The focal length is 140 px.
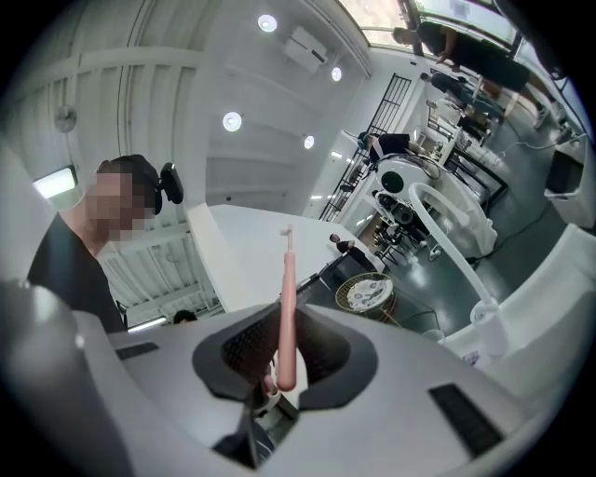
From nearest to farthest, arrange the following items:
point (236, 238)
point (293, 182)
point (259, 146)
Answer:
1. point (236, 238)
2. point (259, 146)
3. point (293, 182)

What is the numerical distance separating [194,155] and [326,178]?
723.9 cm

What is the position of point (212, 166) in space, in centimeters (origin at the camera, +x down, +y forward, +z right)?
(-254.9, 427.1, -281.4)

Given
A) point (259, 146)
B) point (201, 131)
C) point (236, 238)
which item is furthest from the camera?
point (259, 146)

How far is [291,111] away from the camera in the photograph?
13.760 ft

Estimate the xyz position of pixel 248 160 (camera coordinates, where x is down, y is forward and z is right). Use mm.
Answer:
(-3039, 4967, -1735)

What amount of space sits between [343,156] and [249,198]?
544.8cm

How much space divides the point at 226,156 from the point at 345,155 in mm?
5951

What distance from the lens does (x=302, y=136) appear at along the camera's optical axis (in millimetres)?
5289

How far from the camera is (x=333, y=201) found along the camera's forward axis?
6.763 m

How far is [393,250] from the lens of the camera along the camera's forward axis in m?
3.390

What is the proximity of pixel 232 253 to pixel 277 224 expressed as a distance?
7.117 feet

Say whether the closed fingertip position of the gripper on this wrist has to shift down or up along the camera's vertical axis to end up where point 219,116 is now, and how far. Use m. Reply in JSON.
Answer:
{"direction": "up", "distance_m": 3.615}

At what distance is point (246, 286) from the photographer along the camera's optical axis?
948 millimetres

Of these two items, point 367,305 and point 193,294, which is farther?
point 193,294

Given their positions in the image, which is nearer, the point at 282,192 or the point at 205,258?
the point at 205,258

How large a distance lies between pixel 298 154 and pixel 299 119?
61.94 inches

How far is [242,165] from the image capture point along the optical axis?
497.7 cm

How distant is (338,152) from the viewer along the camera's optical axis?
646.3 centimetres

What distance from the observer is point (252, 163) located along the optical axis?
517.4 cm

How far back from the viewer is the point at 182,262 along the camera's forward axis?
206.7cm

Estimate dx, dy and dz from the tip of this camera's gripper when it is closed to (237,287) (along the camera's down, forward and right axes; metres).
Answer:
(0.287, 0.807, -0.379)

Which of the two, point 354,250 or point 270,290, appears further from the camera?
point 354,250

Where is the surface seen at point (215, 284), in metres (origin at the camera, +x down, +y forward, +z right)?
(0.316, 0.873, -0.528)

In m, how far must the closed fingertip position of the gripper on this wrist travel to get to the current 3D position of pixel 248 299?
0.905

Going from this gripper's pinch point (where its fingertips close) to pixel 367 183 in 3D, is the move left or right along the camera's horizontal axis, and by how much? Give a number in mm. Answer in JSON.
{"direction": "right", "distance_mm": 2927}

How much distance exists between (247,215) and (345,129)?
5979 millimetres
